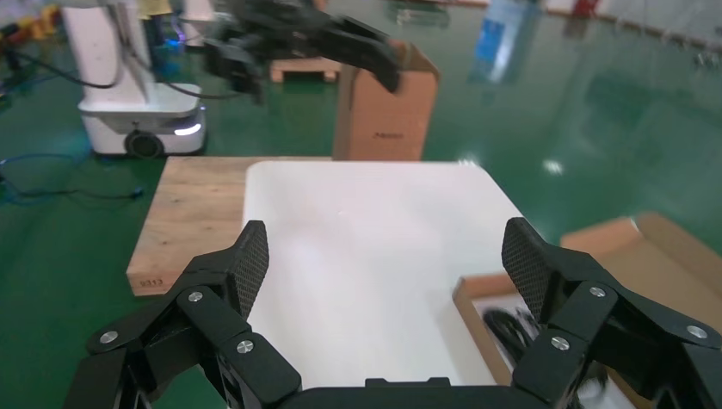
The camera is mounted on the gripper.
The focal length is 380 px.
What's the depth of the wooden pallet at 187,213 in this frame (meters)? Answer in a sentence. The wooden pallet at 187,213 lies at roughly 1.566 meters from the camera.
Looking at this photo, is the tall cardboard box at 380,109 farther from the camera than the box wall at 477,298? yep
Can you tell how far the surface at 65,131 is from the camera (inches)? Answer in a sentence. Relative to the camera, the surface at 65,131 sits at a depth of 89.3 inches.
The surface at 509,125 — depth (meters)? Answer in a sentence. The surface at 509,125 sits 2.842 meters from the camera.
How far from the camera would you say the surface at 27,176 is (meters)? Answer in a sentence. From where the picture was taken, the surface at 27,176 is about 1.909 meters away.
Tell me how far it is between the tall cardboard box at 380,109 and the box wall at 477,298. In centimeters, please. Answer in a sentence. The estimated distance from the box wall at 477,298 to the tall cardboard box at 380,109 is 77.7 centimeters.
